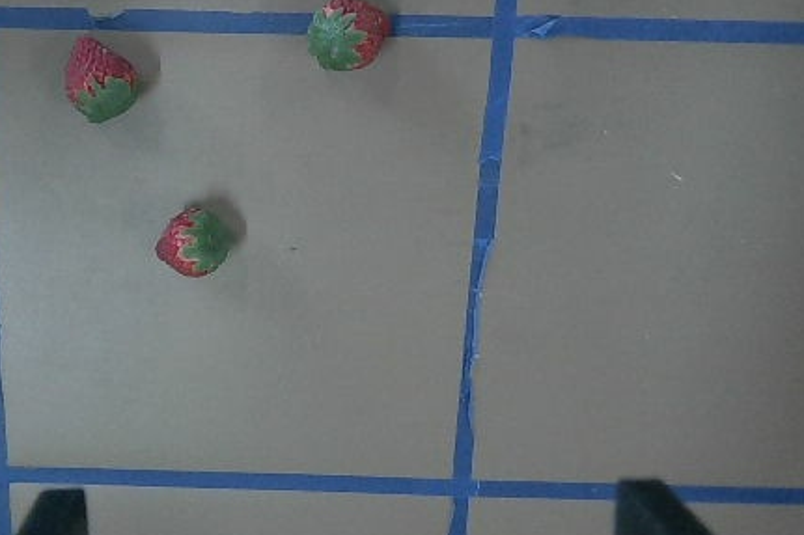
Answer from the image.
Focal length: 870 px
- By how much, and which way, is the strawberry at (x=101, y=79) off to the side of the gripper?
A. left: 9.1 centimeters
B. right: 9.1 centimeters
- A.
